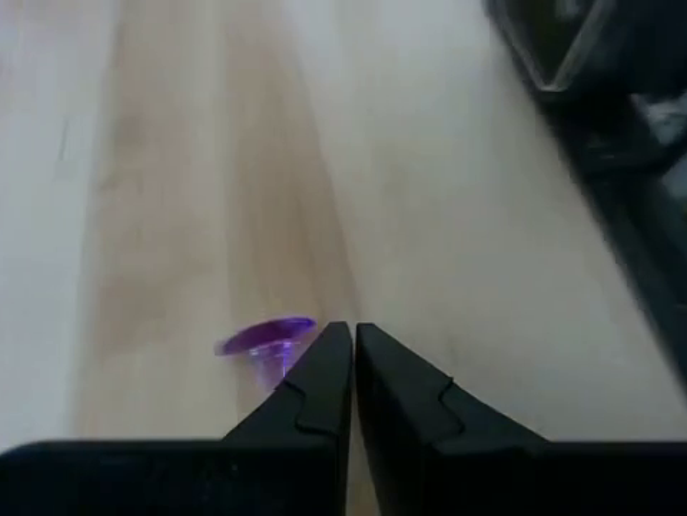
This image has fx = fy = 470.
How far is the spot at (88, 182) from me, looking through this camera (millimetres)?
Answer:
143
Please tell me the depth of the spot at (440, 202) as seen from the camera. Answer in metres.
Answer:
0.131
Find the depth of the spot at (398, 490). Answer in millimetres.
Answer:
72
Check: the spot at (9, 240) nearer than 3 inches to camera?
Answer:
No
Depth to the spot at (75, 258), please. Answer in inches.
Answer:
5.1
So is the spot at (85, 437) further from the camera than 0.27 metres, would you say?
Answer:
No
